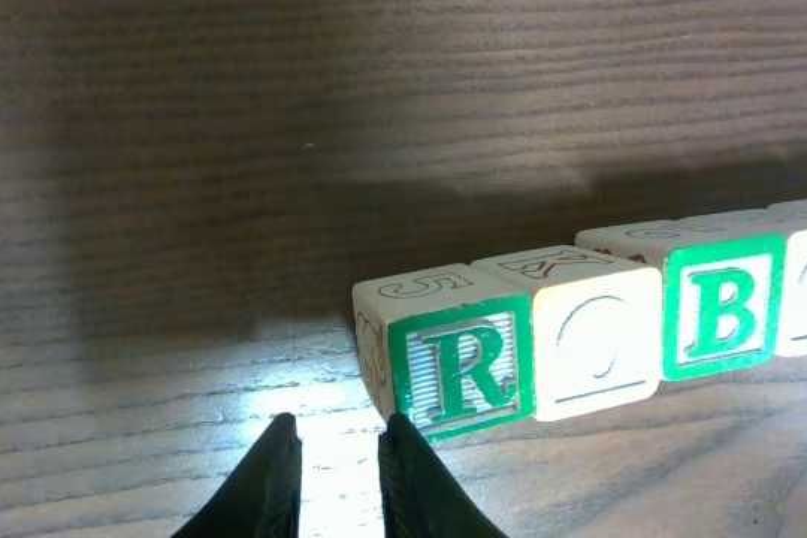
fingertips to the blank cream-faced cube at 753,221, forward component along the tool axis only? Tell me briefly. Roughly 0.042m.
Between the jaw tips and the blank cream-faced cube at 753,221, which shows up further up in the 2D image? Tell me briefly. In the 2D image, the blank cream-faced cube at 753,221 appears further up.
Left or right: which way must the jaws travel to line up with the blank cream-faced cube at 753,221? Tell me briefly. The answer is right.
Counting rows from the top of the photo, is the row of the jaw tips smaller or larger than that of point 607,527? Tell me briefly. The row number is smaller for the jaw tips.
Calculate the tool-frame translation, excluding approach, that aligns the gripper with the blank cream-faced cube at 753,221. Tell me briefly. Move the gripper 0.104m right and 0.031m up.
